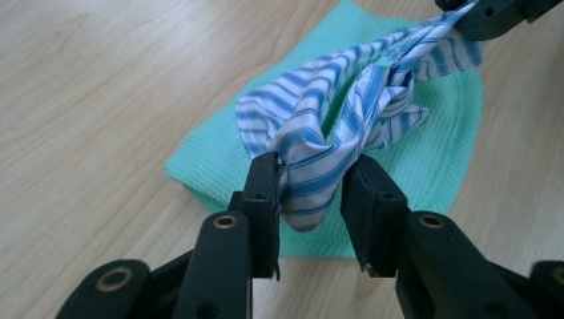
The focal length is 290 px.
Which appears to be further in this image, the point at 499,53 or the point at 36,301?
the point at 499,53

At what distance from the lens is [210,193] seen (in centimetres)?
14.8

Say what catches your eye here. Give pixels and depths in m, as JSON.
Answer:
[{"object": "folded mint-green waffle towel", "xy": [439, 153], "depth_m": 0.164}, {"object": "blue-and-white striped cloth", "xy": [346, 113], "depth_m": 0.092}]

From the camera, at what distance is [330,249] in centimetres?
14.3

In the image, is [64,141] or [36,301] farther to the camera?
[64,141]

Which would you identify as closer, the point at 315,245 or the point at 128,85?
the point at 315,245

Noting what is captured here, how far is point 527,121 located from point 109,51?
288 millimetres

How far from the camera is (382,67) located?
0.10 meters

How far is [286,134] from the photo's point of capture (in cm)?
9.1

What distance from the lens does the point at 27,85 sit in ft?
0.67

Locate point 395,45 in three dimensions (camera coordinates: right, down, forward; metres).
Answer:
(0.041, -0.041, 0.104)

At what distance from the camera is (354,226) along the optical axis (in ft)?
0.29

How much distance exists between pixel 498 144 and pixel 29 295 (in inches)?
10.43

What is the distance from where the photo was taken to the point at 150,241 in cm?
15.3

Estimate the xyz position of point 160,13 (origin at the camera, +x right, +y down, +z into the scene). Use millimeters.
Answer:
(-99, -118, 232)

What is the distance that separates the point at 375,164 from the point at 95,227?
5.97 inches

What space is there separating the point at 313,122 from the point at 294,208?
2.9 cm

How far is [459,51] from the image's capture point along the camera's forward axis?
0.13 meters
